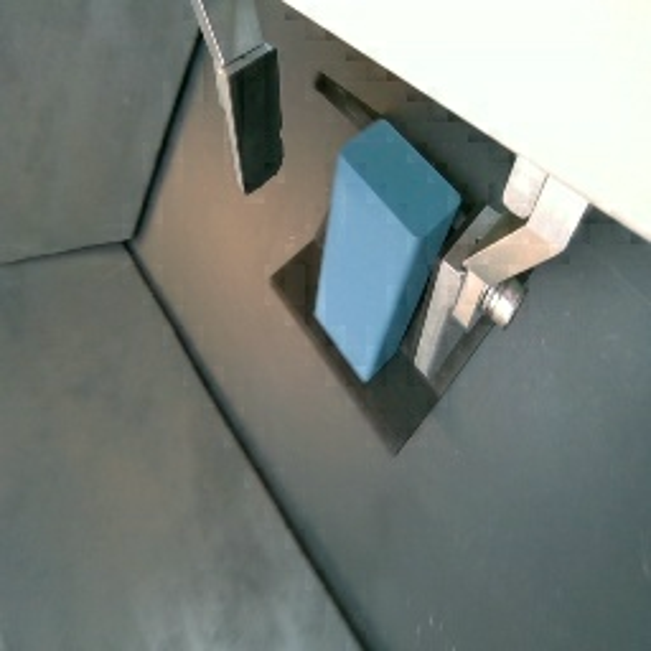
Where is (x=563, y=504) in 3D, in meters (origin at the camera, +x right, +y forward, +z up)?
(0.138, 0.221, -0.076)

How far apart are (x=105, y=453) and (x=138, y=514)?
52mm

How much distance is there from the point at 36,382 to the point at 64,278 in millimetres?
83

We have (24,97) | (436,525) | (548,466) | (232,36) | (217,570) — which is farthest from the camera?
(24,97)

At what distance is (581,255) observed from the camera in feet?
0.677

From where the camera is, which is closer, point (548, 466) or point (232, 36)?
point (232, 36)

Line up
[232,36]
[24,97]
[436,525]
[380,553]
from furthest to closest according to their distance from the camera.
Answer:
[24,97]
[380,553]
[436,525]
[232,36]

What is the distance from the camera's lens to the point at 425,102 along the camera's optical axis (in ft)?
0.794

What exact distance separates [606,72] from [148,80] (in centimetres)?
36.5

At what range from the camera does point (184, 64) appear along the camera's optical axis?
1.099 ft

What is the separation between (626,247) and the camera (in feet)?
0.643

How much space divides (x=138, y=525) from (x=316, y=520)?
5.68 inches

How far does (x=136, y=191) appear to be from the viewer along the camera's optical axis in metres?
0.379

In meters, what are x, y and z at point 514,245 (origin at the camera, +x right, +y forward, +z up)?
(0.044, 0.088, 0.013)

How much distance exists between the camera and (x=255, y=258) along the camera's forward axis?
0.324m

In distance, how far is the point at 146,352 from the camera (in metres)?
0.370

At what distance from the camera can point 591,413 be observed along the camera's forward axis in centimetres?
21.0

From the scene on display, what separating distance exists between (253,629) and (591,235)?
0.294 metres

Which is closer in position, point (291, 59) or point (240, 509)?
point (291, 59)

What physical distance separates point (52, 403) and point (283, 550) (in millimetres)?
231

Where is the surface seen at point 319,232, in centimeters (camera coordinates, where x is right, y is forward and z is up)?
(0.1, 28.3, 5.0)

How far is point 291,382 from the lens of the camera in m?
0.315

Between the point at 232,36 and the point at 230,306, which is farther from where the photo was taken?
the point at 230,306
